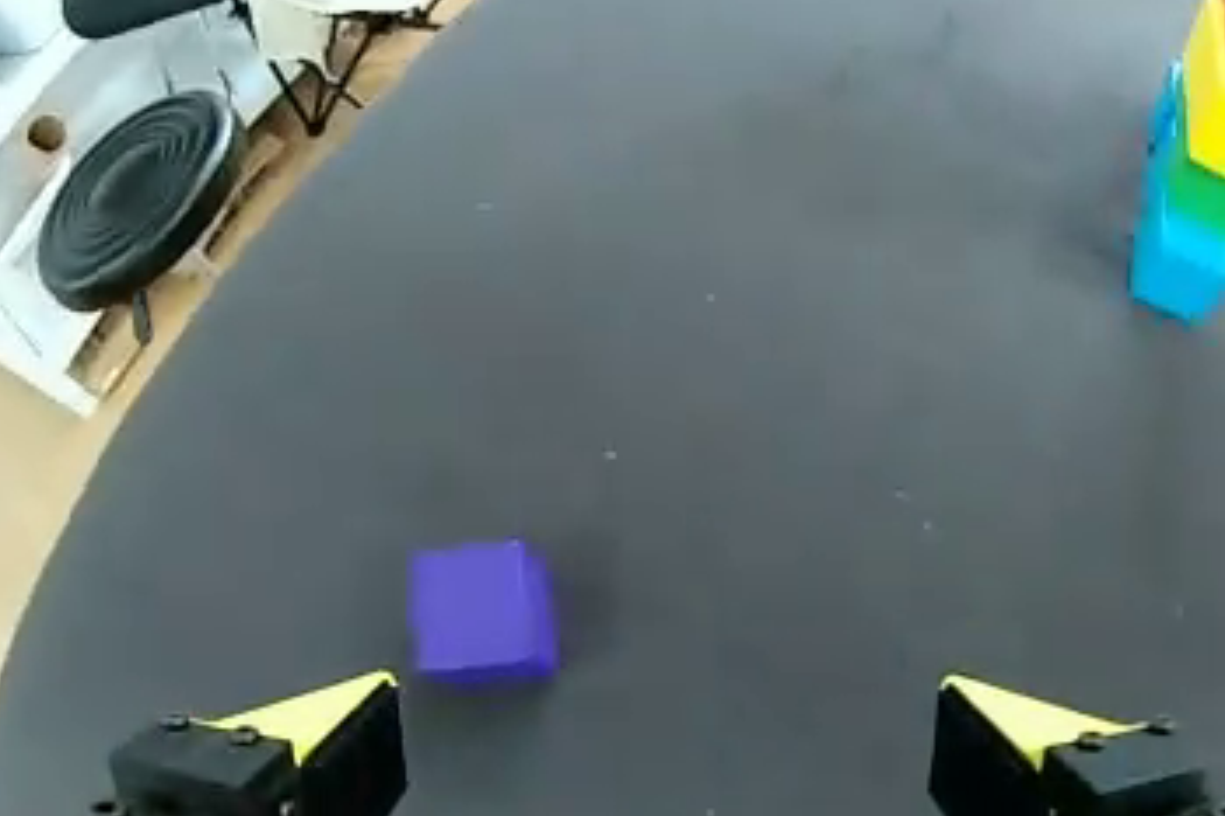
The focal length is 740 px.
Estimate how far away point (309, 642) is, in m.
0.20
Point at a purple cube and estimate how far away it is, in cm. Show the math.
Pixel: (481, 611)
Edges: (477, 545), (485, 682)
Size in pixels = √((485 − 477)² + (682 − 545)²) = 137 px
True size ≈ 3.5 cm
Distance from the camera = focal length × true size ÷ size in pixels = 740 × 3.5 ÷ 137 = 18.9 cm
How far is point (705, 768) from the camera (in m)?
0.18
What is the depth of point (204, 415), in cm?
24.1
